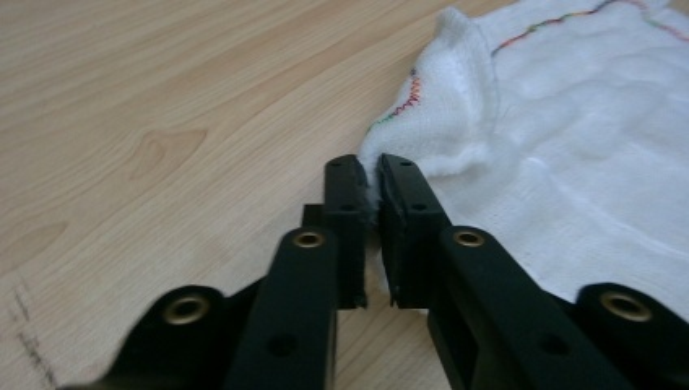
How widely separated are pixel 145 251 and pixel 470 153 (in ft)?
0.46

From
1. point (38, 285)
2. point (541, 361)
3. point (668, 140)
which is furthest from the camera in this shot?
point (668, 140)

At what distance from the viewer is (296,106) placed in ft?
0.58

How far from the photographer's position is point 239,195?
149 millimetres

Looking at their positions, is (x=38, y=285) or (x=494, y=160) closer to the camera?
(x=38, y=285)

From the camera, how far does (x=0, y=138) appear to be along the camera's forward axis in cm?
15.7

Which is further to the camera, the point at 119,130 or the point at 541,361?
the point at 119,130

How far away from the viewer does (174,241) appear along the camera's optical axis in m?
0.14

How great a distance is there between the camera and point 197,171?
154mm

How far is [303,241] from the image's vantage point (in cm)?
7.8

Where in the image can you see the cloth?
(455, 98)

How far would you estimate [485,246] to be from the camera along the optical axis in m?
0.07

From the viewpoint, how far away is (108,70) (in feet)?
0.59

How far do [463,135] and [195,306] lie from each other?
136 millimetres

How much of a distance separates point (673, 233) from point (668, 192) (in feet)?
0.07

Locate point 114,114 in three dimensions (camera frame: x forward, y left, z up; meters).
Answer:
(0.167, 0.110, 0.039)

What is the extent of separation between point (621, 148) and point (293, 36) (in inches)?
7.06

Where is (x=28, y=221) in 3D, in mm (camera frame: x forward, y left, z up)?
(138, 125, -10)
